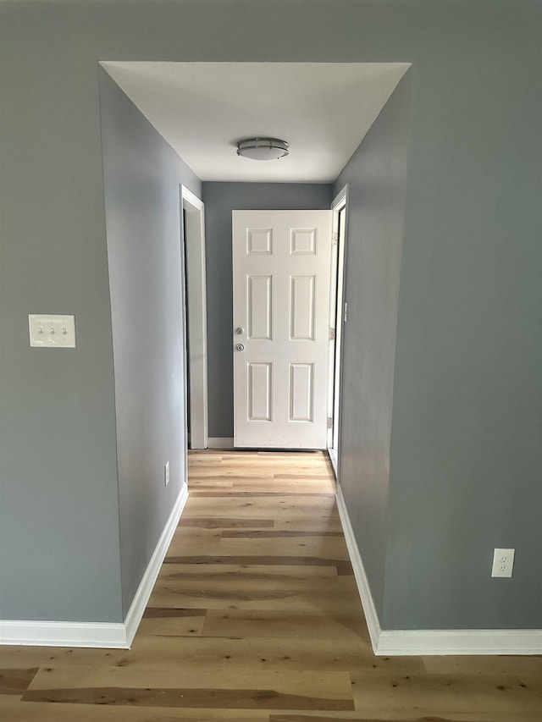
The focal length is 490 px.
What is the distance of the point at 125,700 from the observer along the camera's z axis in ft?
5.65

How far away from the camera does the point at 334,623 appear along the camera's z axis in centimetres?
212

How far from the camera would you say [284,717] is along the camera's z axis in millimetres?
1659

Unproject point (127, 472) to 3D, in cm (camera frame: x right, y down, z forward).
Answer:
(-58, 45, 201)

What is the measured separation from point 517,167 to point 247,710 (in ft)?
6.77

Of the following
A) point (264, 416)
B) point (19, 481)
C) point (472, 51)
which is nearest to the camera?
point (472, 51)

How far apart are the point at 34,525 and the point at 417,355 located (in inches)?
63.2

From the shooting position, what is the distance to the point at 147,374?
7.50 ft

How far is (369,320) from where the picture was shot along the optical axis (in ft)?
7.52

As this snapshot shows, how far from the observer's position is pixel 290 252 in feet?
12.5

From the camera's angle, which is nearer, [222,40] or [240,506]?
[222,40]

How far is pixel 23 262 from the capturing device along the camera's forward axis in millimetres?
1775

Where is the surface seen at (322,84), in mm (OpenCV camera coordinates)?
(187, -1008, 1797)

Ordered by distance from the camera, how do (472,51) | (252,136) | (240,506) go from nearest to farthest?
(472,51), (252,136), (240,506)

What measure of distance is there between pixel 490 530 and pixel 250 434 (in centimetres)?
241

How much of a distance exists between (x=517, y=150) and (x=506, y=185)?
118 millimetres

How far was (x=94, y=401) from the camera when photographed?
185 centimetres

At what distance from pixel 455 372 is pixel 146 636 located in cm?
163

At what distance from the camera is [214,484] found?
137 inches

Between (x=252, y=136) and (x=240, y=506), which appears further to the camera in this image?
(x=240, y=506)

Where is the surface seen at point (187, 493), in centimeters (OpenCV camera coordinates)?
(-56, 88, 330)

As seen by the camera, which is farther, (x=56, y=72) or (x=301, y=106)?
(x=301, y=106)

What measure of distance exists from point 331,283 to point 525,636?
105 inches
